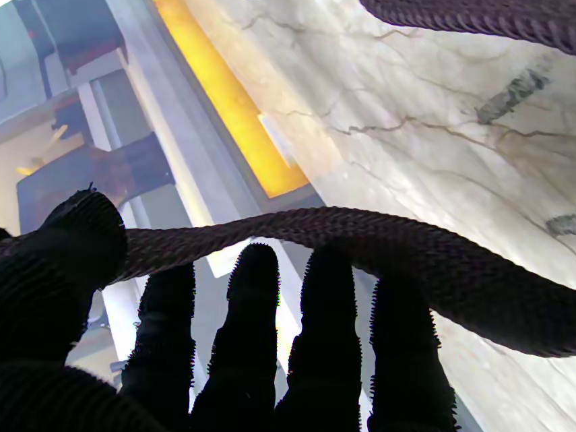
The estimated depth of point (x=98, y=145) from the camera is 59.3 centimeters.
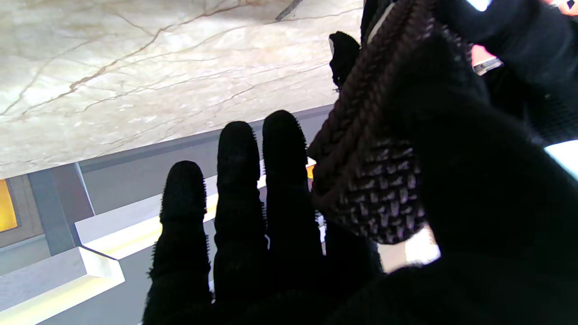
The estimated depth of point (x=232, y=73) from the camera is 28.2 centimeters.
